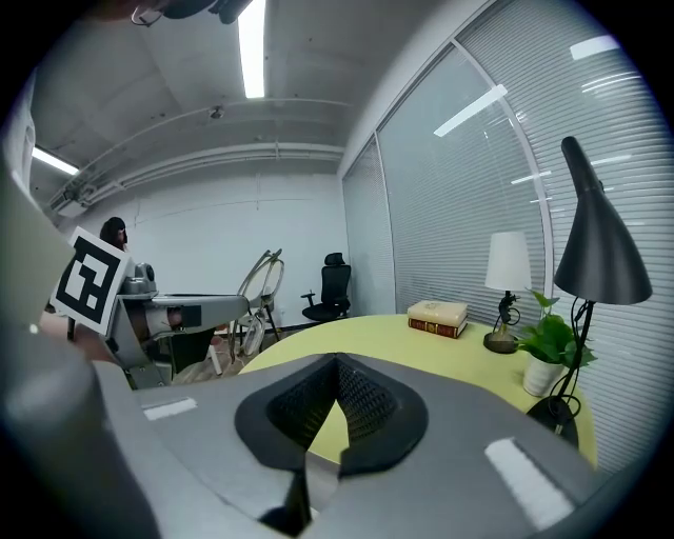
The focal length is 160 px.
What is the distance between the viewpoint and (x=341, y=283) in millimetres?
2173

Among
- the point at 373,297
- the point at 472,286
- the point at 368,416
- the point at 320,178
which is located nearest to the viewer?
the point at 368,416

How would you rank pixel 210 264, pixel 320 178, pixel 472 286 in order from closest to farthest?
pixel 472 286 < pixel 210 264 < pixel 320 178

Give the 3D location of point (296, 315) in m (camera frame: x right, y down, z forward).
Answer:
(-0.643, 0.690, 2.390)

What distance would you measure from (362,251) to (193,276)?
8.500 ft

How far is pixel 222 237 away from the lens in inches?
82.81

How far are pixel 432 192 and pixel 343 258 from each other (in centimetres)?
176.9

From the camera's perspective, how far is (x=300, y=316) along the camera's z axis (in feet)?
7.89

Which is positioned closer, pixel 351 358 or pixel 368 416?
pixel 368 416

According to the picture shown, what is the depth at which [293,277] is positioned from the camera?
236.8 cm

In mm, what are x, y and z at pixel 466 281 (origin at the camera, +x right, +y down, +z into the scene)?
(702, 57, 730)

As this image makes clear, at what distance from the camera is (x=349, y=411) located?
0.278 ft

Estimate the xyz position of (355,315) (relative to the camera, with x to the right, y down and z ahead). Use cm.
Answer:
(28.3, 70.2, 246.0)

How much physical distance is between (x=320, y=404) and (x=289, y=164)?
10.008ft

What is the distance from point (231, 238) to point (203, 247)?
48.4 centimetres

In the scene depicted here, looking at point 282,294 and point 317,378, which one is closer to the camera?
point 317,378

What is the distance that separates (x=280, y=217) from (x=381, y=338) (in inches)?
90.73

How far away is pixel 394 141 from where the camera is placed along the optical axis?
43.38 inches

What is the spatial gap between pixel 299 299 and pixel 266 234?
112.3 centimetres

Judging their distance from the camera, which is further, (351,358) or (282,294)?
(282,294)

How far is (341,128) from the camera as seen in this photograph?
6.748ft

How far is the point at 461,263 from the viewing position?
2.458ft

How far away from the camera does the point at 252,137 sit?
190.4 cm
